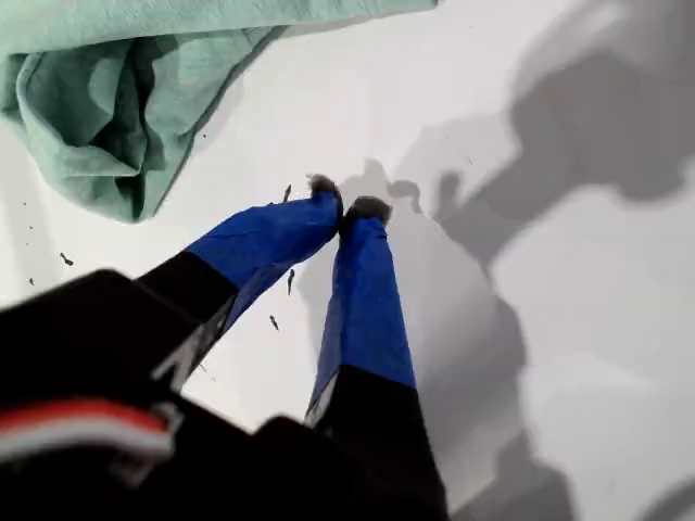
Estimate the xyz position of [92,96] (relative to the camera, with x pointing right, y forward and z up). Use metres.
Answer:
(-0.111, 0.237, 0.073)

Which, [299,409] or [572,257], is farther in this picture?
[299,409]

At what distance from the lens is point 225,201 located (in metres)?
0.24

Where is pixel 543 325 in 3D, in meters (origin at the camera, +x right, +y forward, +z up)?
(0.068, 0.181, -0.022)

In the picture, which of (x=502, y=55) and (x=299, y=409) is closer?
(x=502, y=55)

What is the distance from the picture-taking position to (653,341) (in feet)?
0.55

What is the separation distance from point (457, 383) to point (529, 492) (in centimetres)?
4.3

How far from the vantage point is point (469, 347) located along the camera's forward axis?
19.4cm

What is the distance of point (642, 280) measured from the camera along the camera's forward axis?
166 millimetres

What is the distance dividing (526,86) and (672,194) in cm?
5.6

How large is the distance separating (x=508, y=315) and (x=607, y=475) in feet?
0.20

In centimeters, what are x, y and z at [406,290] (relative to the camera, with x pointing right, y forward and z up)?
(2.4, 20.4, -1.2)

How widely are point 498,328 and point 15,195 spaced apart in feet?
0.91

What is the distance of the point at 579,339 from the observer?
176 mm

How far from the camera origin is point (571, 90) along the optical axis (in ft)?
0.56

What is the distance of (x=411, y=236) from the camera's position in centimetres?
20.1

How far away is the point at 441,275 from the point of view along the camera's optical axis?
19.7 centimetres

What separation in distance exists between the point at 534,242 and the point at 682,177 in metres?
0.04

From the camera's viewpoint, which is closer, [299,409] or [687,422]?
[687,422]

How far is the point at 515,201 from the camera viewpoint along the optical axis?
0.18 m

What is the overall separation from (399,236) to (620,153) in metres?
0.08
